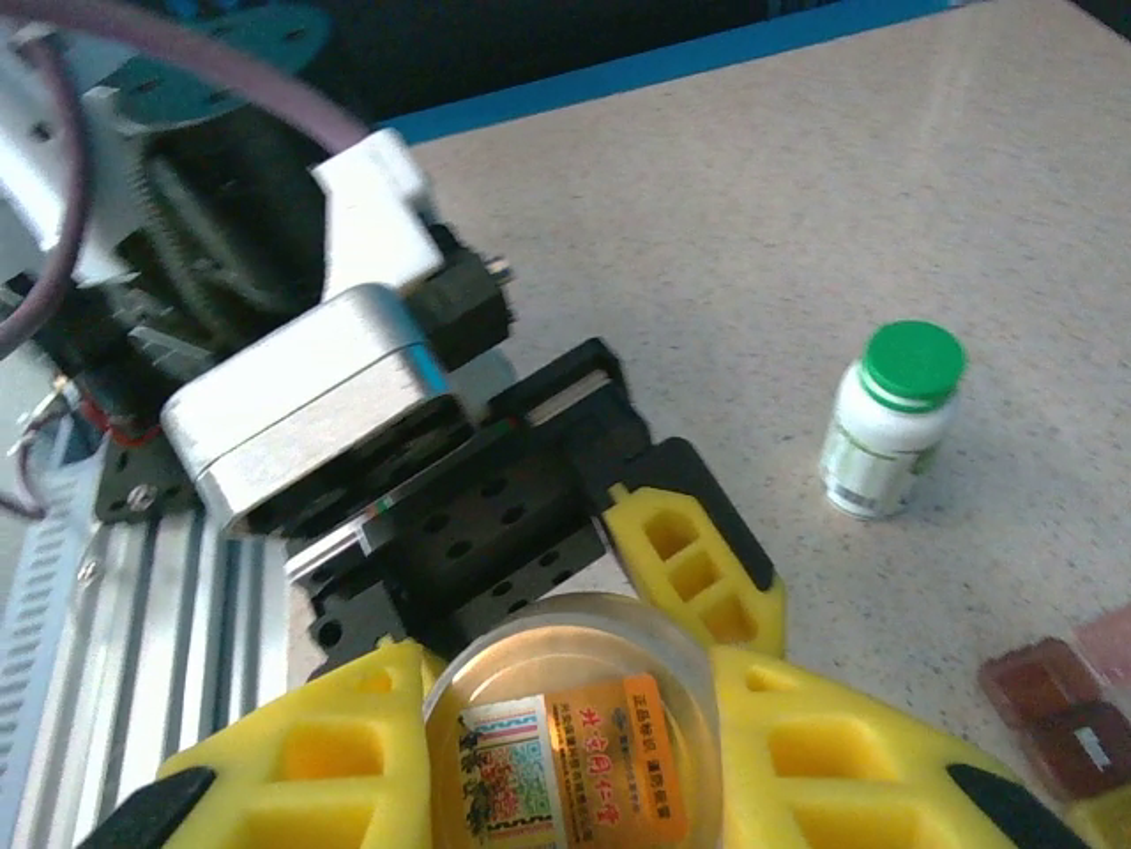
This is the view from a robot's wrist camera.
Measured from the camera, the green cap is 28.4 centimetres away.
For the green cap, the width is 3.9 centimetres.
